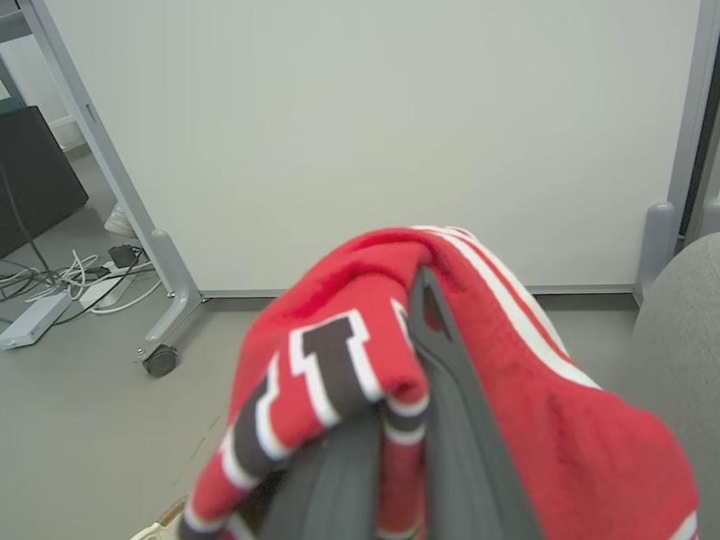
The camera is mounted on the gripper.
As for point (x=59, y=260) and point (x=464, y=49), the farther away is point (x=59, y=260).
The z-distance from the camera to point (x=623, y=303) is 74.9 cm.
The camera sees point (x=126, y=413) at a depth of 81.9 cm.
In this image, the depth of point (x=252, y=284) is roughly 92.4 cm.
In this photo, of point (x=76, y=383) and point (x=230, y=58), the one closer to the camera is point (x=230, y=58).
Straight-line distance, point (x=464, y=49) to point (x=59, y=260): 160.1 cm.
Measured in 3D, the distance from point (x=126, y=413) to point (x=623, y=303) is 98.5 cm.
